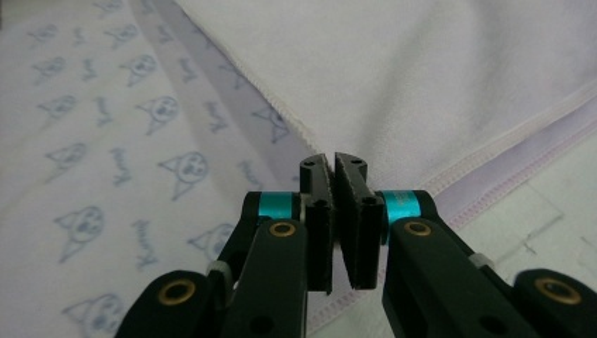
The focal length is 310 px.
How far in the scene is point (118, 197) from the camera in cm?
16.4

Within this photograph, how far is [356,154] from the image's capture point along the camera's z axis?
0.161 metres

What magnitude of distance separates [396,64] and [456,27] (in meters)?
0.053

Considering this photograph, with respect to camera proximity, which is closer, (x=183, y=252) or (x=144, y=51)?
(x=183, y=252)

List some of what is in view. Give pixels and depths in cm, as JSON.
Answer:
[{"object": "mat", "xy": [556, 204], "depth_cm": 13.5}, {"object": "cloth", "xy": [423, 71], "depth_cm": 18.4}]

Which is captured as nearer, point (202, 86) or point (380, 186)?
point (380, 186)

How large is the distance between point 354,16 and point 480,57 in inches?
3.50

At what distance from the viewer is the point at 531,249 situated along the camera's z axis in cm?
12.7

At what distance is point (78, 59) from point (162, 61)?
0.244 feet

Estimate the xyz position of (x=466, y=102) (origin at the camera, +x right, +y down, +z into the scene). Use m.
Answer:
(0.094, -0.037, 0.169)

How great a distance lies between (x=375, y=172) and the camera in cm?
14.9

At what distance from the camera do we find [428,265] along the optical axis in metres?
0.058

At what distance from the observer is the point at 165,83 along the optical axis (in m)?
0.208

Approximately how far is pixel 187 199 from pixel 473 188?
0.462ft

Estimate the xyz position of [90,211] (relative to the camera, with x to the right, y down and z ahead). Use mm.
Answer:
(-110, 23, 162)

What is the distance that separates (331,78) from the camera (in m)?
0.190

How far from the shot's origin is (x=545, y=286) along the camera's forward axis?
5.3 cm

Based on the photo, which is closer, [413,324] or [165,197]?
[413,324]
